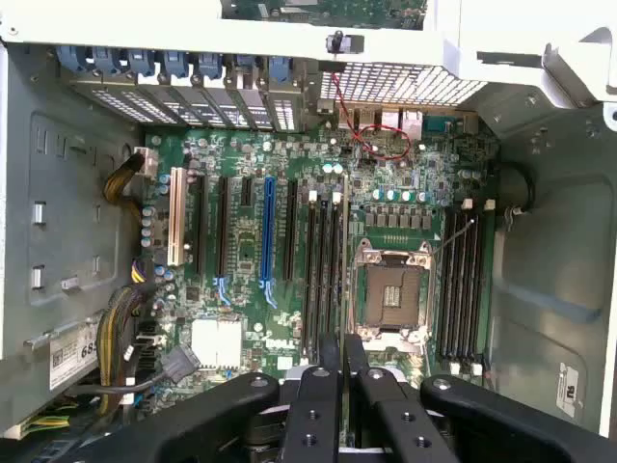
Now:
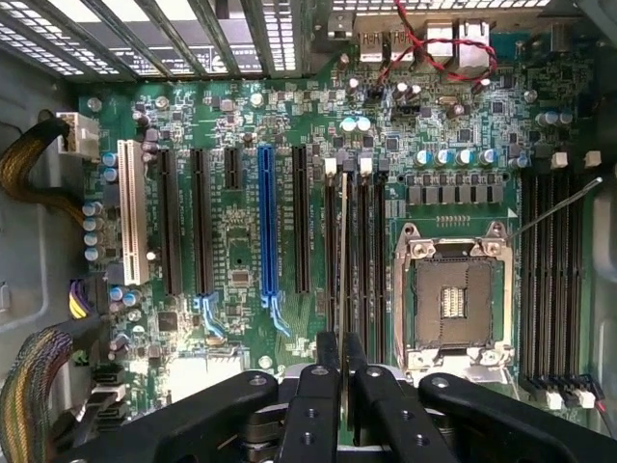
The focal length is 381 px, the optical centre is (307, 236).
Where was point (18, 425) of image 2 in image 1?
[108, 342]
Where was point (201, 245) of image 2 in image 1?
[221, 242]
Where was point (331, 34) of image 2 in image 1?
[319, 110]
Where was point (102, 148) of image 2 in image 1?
[159, 170]
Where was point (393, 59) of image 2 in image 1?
[361, 128]
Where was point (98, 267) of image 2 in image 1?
[149, 252]
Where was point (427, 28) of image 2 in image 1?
[382, 112]
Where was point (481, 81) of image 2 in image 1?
[419, 146]
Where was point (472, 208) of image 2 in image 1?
[410, 231]
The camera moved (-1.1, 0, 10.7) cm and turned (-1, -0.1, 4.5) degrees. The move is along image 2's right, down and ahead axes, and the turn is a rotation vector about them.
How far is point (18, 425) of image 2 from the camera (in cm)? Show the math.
Match in image 1: (108, 342)
Lens distortion: small
With the camera's turn undone = (108, 342) rotated by (1, 0.1, -4.5) degrees = (118, 350)
Parallax in x = 118 - 18 = 100 px
Pixels from centre = 118 - 307 = -189 px
Depth = (focal length * move right - pixels from centre * move ahead) / parallax = (381 * (-1.1) - (-189) * 10.7) / 100 = (-419.1 - (-2022.3)) / 100 = 1603.2 / 100 = 16.0 cm
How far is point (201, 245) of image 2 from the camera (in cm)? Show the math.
Match in image 1: (221, 242)
Lens distortion: small
With the camera's turn undone = (221, 242) rotated by (1, 0.1, -4.5) degrees = (222, 242)
Parallax in x = 222 - 201 = 21 px
Pixels from centre = 222 - 307 = -85 px
Depth = (focal length * move right - pixels from centre * move ahead) / parallax = (381 * (-1.1) - (-85) * 10.7) / 21 = (-419.1 - (-909.5)) / 21 = 490.4 / 21 = 23.4 cm
